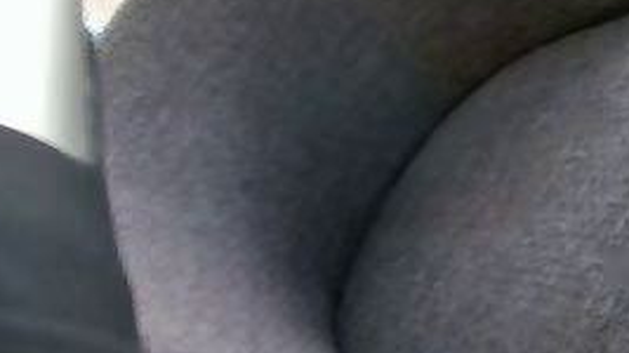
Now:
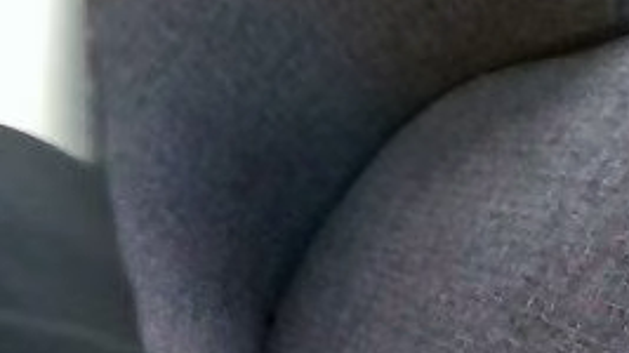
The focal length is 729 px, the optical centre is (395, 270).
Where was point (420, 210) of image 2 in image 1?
[488, 170]
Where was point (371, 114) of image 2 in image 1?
[426, 94]
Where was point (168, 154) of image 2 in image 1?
[239, 139]
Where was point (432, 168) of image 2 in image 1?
[495, 132]
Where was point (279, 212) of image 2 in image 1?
[342, 193]
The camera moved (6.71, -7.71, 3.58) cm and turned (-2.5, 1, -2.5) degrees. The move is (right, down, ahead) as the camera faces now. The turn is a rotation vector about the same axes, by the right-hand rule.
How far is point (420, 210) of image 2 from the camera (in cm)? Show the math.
In image 1: (488, 170)
Lens distortion: small
Corrected for the turn = (488, 170) rotated by (2.5, -1, 2.5) degrees = (481, 142)
Disparity in y = 142 − 210 = -68 px
Pixels from centre = 142 − 270 = -128 px
Depth = (focal length × move down − pixels from centre × move ahead) ÷ disparity = (729 × (-7.71) − (-128) × 3.58) ÷ (-68) = (-5620.59 − (-458.24)) ÷ (-68) = -5162.35 ÷ (-68) = 75.9 cm
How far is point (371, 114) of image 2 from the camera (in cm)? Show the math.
In image 1: (426, 94)
Lens distortion: small
Corrected for the turn = (426, 94) rotated by (2.5, -1, 2.5) degrees = (422, 61)
Disparity in y = 61 − 114 = -53 px
Pixels from centre = 61 − 270 = -209 px
Depth = (focal length × move down − pixels from centre × move ahead) ÷ disparity = (729 × (-7.71) − (-209) × 3.58) ÷ (-53) = (-5620.59 − (-748.22)) ÷ (-53) = -4872.37 ÷ (-53) = 91.9 cm
